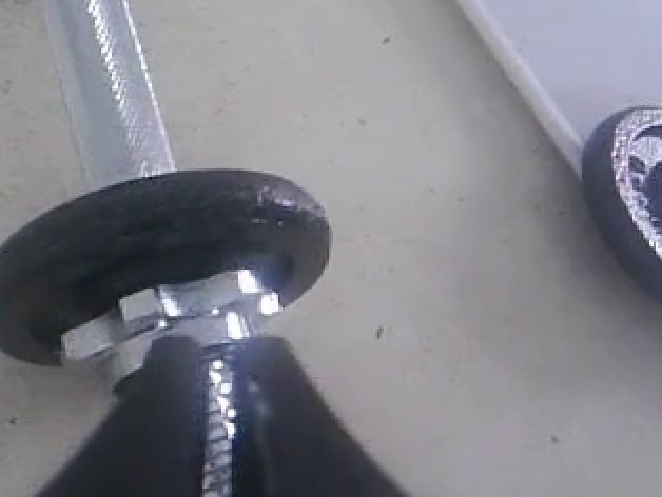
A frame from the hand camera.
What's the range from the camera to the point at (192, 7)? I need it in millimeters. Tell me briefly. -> The point at (192, 7) appears at a camera distance of 368mm.
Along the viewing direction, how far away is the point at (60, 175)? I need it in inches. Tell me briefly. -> Relative to the camera, the point at (60, 175) sits at a depth of 12.6in.
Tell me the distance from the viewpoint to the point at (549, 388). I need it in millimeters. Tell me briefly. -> The point at (549, 388) lies at roughly 354mm from the camera.
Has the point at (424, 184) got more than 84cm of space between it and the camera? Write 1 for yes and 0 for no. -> 0
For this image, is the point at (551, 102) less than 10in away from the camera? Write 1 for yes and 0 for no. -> 0
